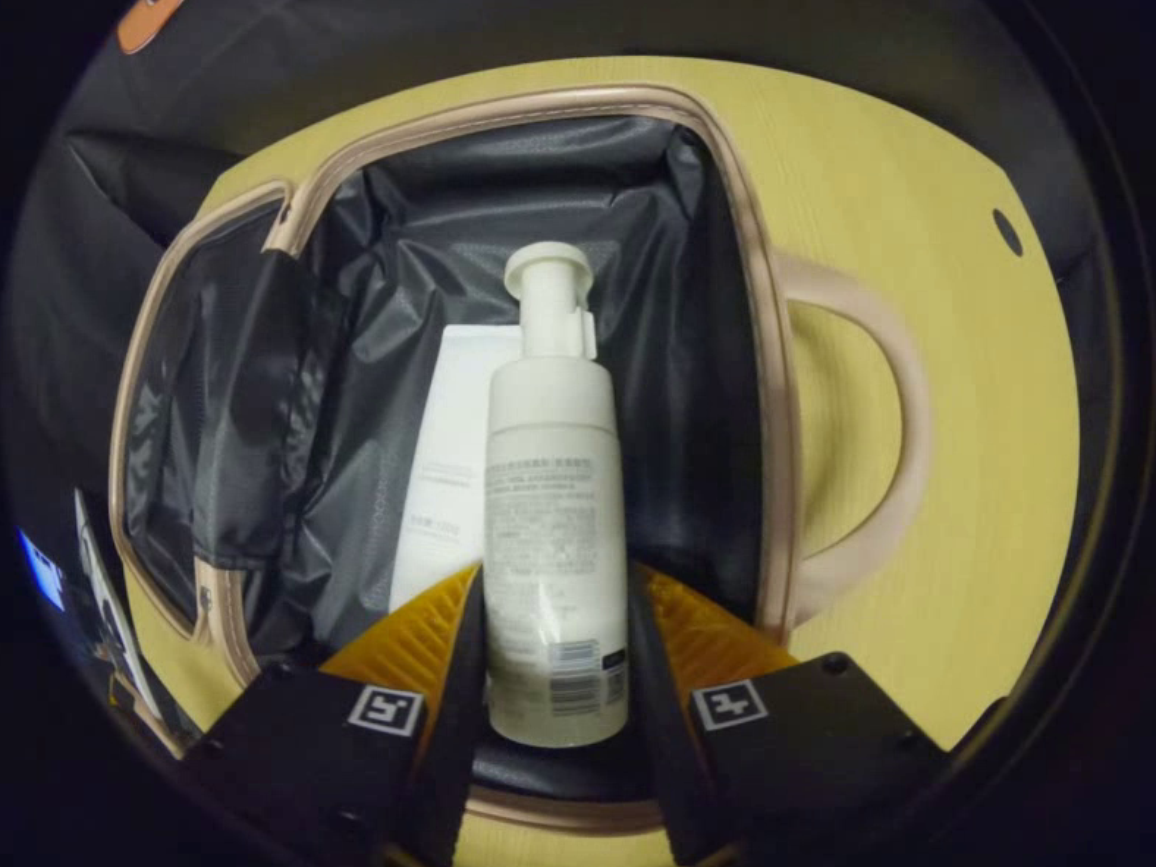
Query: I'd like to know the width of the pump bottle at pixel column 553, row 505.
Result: 1.6 in
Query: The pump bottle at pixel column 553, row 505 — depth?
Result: 5.0 in
